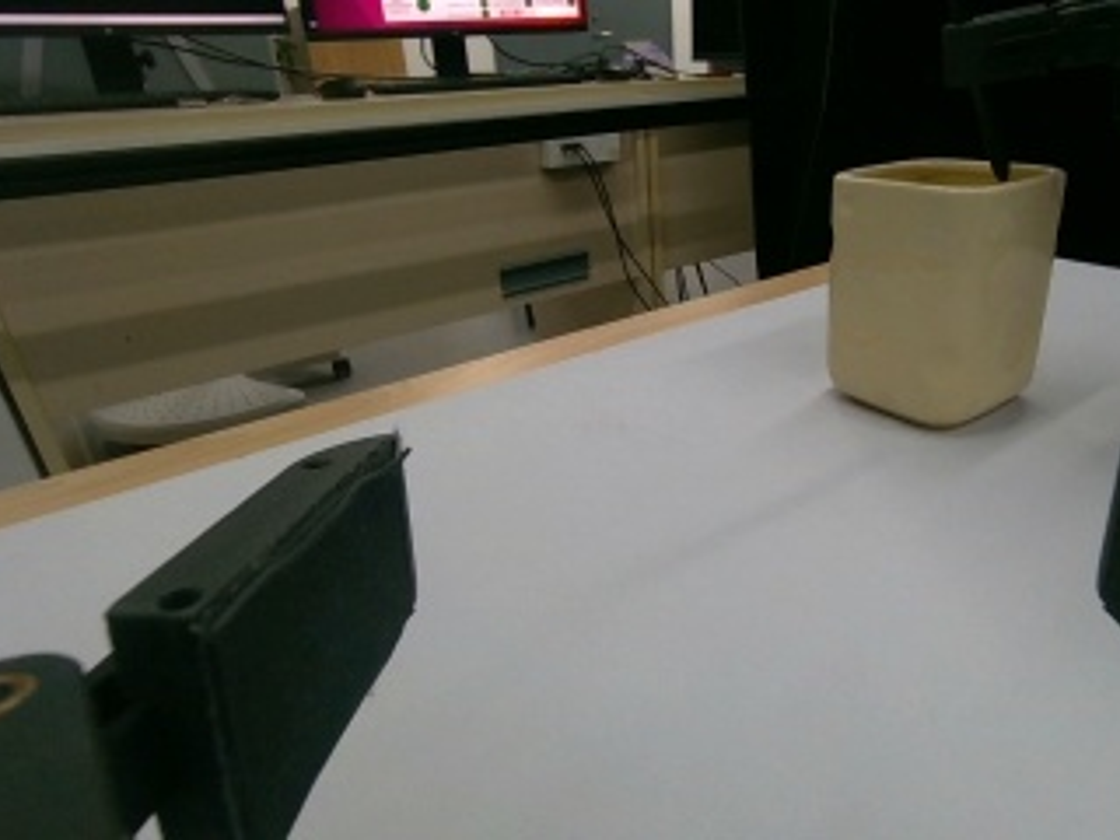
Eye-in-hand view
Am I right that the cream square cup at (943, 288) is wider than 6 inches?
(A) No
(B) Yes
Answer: (A) No
